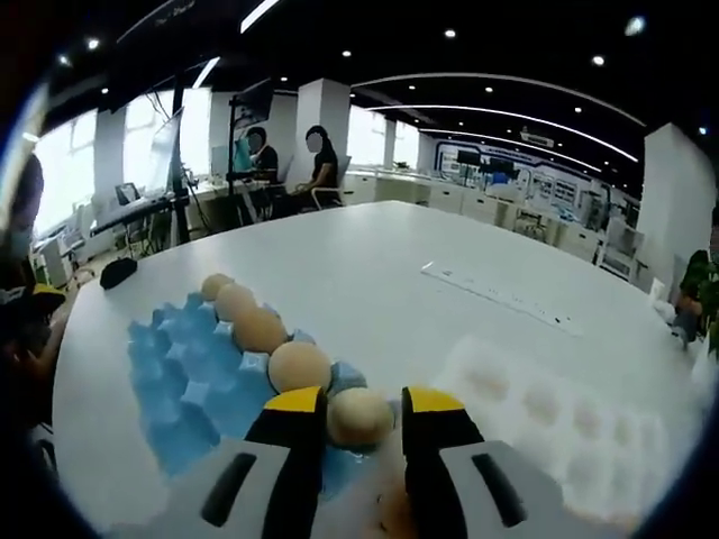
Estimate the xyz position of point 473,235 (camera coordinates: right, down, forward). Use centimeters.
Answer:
(31.6, -12.5, 62.4)

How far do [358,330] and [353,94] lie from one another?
5946 mm

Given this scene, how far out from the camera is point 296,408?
78 mm

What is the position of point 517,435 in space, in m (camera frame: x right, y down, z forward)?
(0.099, 0.101, 0.103)

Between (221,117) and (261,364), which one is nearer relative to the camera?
(261,364)

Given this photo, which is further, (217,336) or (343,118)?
(343,118)

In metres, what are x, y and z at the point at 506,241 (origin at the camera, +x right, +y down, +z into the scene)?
(0.427, -0.110, 0.614)

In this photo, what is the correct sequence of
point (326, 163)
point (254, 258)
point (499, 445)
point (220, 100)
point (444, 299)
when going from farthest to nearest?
point (220, 100), point (326, 163), point (254, 258), point (444, 299), point (499, 445)

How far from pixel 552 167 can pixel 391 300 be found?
7.694 meters

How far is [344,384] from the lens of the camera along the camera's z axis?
0.465ft

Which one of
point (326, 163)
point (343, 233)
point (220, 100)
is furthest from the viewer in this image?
point (220, 100)

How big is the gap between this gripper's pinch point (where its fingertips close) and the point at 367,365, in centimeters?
8.3

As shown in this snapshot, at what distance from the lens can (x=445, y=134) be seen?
231.80 inches

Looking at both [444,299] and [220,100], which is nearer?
[444,299]

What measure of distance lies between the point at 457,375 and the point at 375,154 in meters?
6.964

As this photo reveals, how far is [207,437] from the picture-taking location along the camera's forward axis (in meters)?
0.093

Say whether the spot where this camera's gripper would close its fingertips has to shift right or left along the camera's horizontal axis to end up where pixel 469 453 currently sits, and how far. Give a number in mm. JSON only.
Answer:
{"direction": "right", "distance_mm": 25}

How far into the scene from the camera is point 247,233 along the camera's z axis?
52.9 centimetres

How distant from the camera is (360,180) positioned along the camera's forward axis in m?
3.175

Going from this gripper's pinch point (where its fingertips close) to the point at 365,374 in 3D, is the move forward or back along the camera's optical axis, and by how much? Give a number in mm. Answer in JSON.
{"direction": "forward", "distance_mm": 69}

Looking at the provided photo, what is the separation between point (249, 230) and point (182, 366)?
0.488 m

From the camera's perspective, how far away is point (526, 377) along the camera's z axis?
0.483 feet

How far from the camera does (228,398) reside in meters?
0.120

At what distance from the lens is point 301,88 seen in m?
3.472

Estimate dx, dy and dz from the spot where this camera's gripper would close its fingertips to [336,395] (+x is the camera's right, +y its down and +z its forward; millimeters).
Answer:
(-27, 15, 1)

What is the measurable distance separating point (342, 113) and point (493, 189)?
335.9cm

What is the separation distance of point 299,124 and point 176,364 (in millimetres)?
4972
